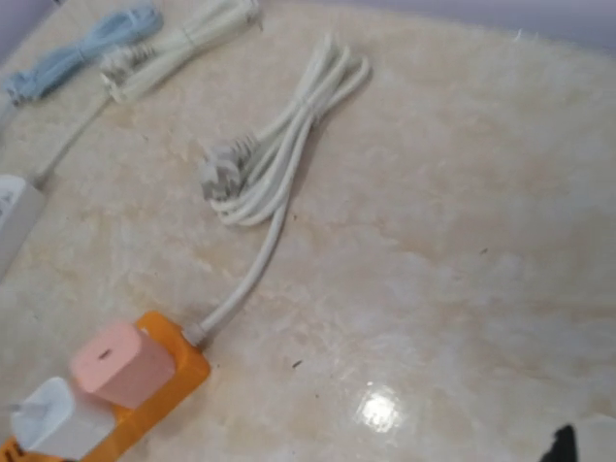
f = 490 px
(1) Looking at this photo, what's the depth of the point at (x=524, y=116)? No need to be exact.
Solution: Roughly 33 centimetres.
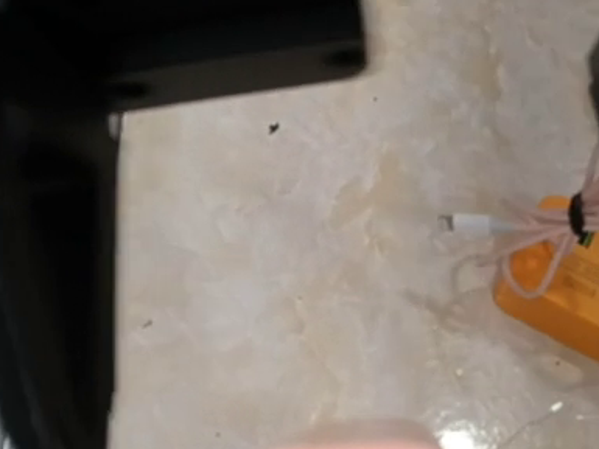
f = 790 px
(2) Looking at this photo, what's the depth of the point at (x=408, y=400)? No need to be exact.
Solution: Roughly 32 centimetres.
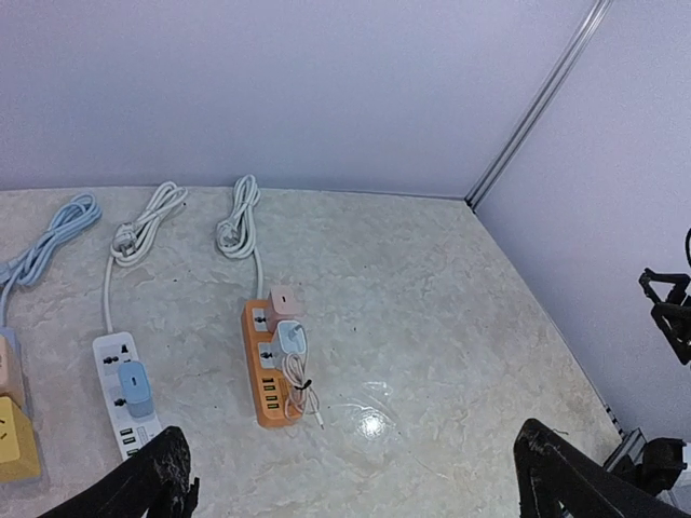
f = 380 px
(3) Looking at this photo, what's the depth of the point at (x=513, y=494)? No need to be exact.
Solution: Roughly 43 centimetres.
